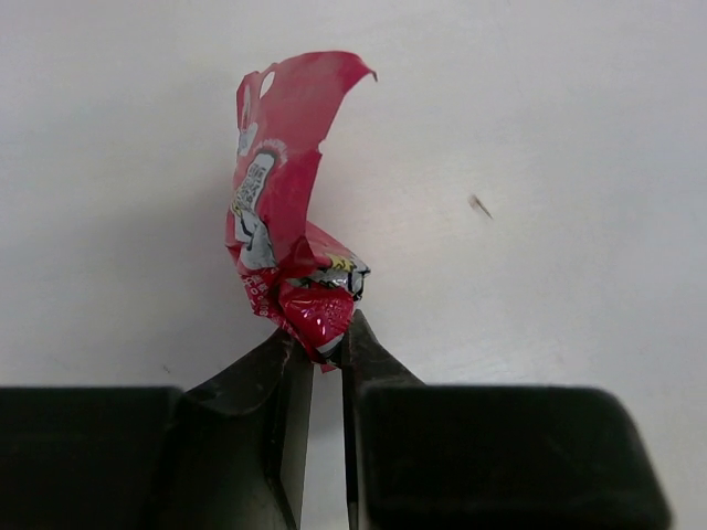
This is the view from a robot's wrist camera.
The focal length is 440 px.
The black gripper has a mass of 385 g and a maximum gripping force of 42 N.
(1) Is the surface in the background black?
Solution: No, the surface in the background is not black.
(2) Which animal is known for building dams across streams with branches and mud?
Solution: The beaver
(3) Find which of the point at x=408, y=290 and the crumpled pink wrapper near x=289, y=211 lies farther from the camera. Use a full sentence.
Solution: Given the point at x=408, y=290 and the crumpled pink wrapper near x=289, y=211, the farther one from the lens is the point at x=408, y=290.
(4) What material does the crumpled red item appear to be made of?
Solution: It appears to be made of thin, glossy plastic film.
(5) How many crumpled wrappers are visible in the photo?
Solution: One wrapper
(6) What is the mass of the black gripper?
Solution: 385 g
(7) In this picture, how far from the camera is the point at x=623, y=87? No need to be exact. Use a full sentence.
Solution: The camera's distance to the point at x=623, y=87 comes out to 155 mm.
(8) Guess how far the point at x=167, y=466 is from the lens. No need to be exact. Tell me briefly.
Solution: The depth of the point at x=167, y=466 is 37 mm.
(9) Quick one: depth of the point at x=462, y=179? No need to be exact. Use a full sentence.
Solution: The range from the camera to the point at x=462, y=179 is 153 mm.
